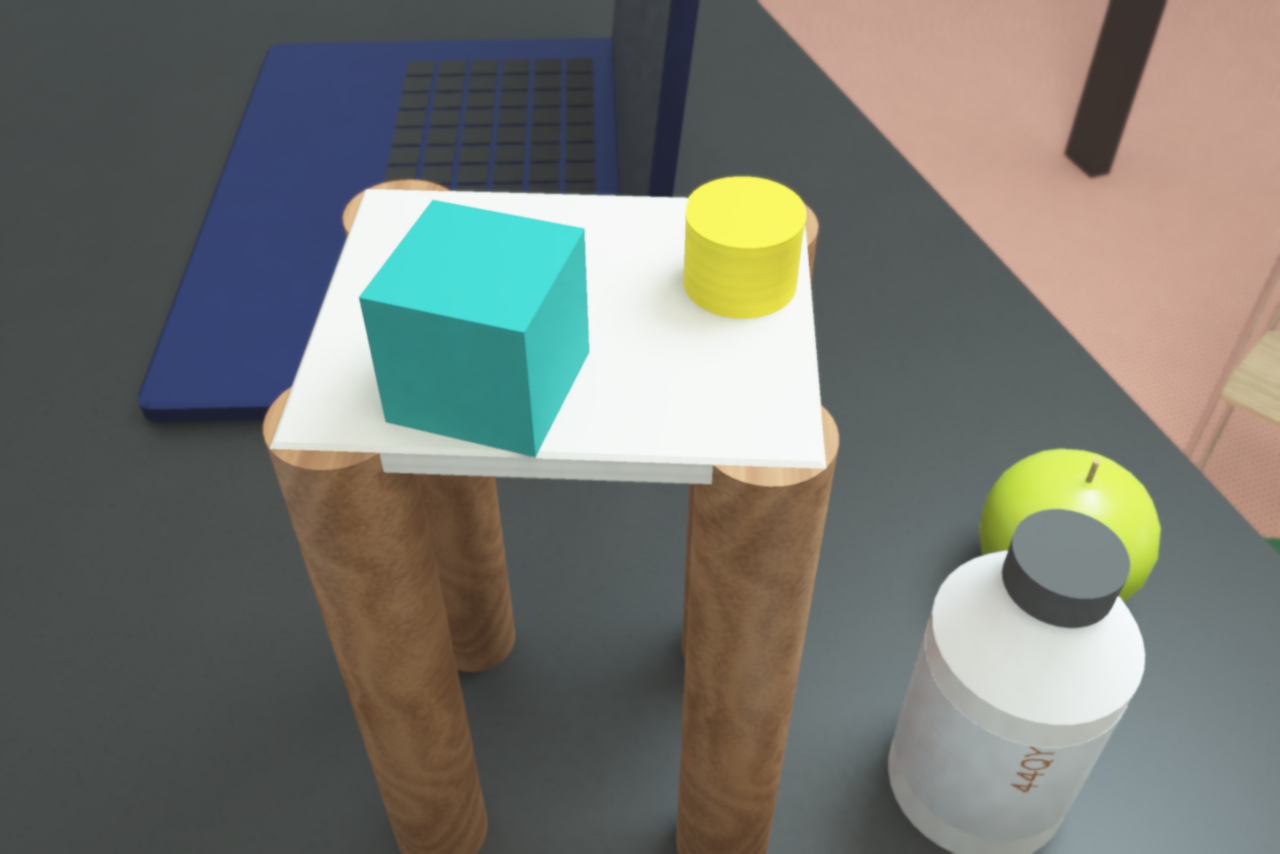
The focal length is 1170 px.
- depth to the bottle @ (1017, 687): 0.314 meters
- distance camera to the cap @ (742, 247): 0.253 meters
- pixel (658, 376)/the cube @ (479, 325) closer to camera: the cube @ (479, 325)
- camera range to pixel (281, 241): 0.582 meters
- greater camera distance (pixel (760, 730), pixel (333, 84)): pixel (333, 84)
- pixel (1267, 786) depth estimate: 0.391 meters
